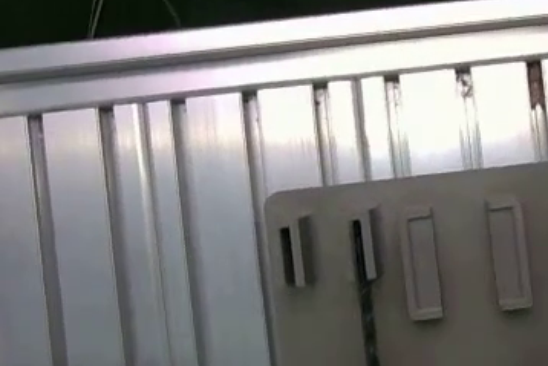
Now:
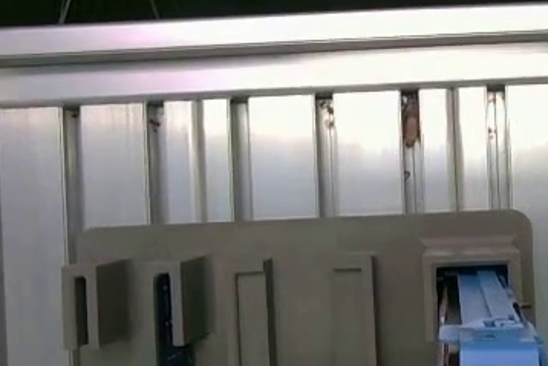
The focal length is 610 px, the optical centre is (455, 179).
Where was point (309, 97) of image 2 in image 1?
[451, 71]
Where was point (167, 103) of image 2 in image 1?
[330, 84]
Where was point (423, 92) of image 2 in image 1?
[544, 62]
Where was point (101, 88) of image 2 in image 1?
[274, 74]
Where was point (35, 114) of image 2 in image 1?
[218, 100]
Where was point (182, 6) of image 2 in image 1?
[206, 20]
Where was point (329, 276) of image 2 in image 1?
[482, 217]
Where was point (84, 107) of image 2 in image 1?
[261, 92]
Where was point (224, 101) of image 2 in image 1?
[379, 80]
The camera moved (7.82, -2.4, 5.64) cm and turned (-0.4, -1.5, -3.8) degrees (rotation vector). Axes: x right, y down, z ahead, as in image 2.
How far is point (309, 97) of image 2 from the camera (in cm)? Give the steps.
Same point in image 1: (451, 71)
Lens distortion: small
Without the rotation = (451, 71) rotated by (0.4, 1.5, 3.8) degrees = (474, 67)
Disparity in x = 474 − 309 = 165 px
Pixels from centre = 474 − 455 = 19 px
Depth = (focal length × move right − pixels from centre × move ahead) / disparity = (610 × 7.82 − 19 × 5.64) / 165 = (4770.2 − 107.16) / 165 = 4663.04 / 165 = 28.3 cm
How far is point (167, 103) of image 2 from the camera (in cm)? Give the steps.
Same point in image 1: (330, 84)
Lens distortion: small
Without the rotation = (330, 84) rotated by (0.4, 1.5, 3.8) degrees = (353, 73)
Disparity in x = 353 − 167 = 186 px
Pixels from centre = 353 − 455 = -102 px
Depth = (focal length × move right − pixels from centre × move ahead) / disparity = (610 × 7.82 − (-102) × 5.64) / 186 = (4770.2 − (-575.28)) / 186 = 5345.48 / 186 = 28.7 cm
